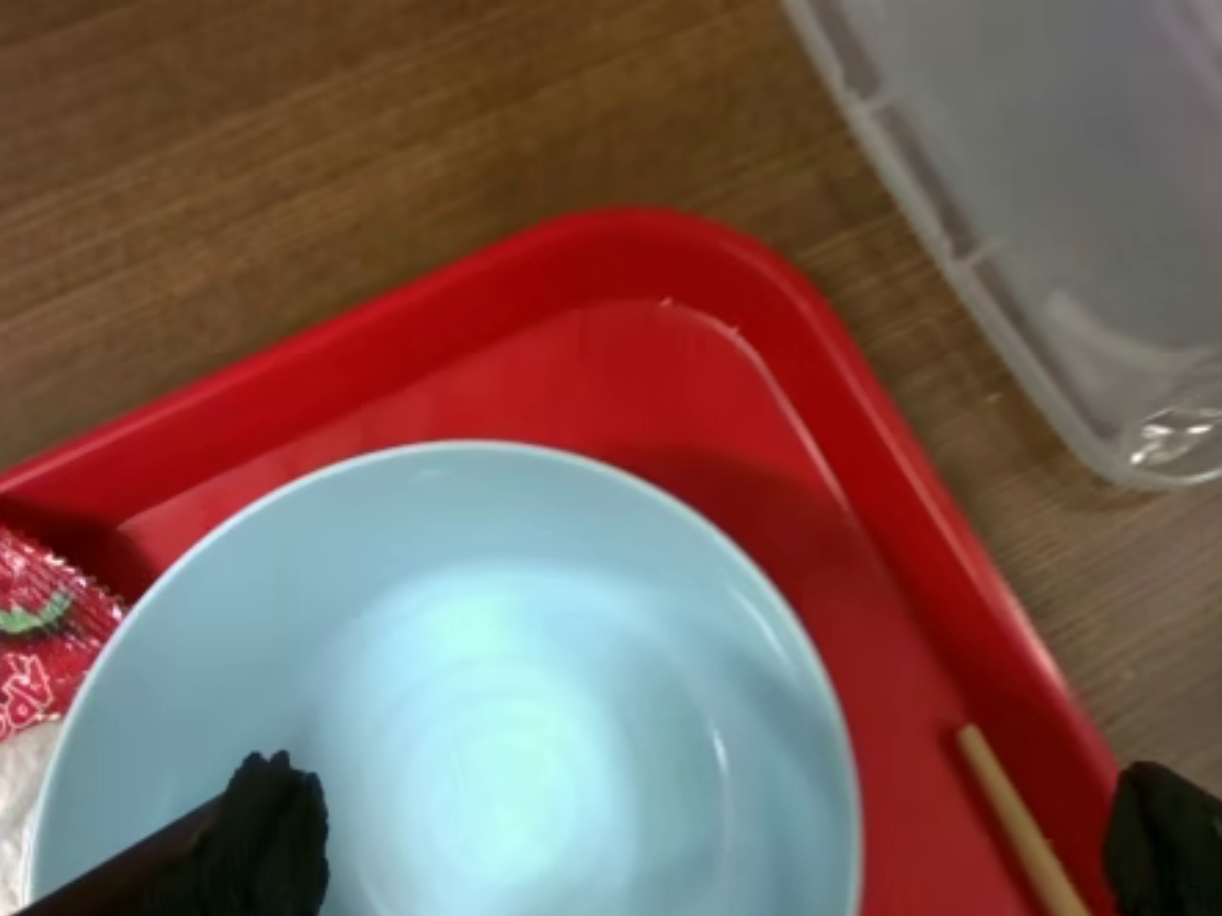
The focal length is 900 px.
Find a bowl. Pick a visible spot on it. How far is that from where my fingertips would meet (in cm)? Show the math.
Where the fingertips would meet: at (706, 815), depth ≈ 9.5 cm
Bowl: at (467, 622), depth ≈ 18.3 cm
Forward = object depth - fingertip depth = 18.3 - 9.5 = 8.8 cm
Right of the fingertips ≈ -5.0 cm
Down from the fingertips ≈ -0.9 cm
Total distance = sqrt(forward^2 + right^2 + down^2) = sqrt(8.8^2 + (-5.0)^2 + (-0.9)^2) = 10.2 cm
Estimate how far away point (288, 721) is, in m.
0.168
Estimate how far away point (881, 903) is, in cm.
18.0
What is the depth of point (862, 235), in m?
0.218
